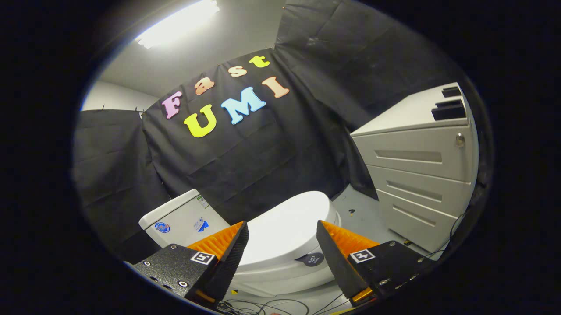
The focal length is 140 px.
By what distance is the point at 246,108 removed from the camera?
1.173 m

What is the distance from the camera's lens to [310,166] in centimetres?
123.3

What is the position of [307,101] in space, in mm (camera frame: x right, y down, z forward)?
(200, -582, 1128)

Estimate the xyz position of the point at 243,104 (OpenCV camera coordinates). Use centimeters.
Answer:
(-38.2, -57.9, 116.8)

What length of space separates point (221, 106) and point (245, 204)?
41.47 inches

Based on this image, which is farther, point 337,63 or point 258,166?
point 258,166

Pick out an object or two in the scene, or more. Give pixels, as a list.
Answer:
- bowl [280, 278]
- white drawer cabinet [420, 175]
- dark round sticker [312, 260]

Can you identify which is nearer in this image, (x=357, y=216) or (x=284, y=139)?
(x=357, y=216)

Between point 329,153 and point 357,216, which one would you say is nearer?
point 357,216

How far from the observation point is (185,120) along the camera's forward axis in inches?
42.27

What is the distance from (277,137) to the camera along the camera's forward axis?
3.960ft

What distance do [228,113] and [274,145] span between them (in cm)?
55.0

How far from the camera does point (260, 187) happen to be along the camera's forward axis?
1185 millimetres

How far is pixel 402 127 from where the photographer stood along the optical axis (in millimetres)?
188

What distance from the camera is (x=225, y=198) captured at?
1140mm

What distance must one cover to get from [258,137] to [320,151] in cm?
56.4

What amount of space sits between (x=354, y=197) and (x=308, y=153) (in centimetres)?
60.6

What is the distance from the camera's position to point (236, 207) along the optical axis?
45.57 inches
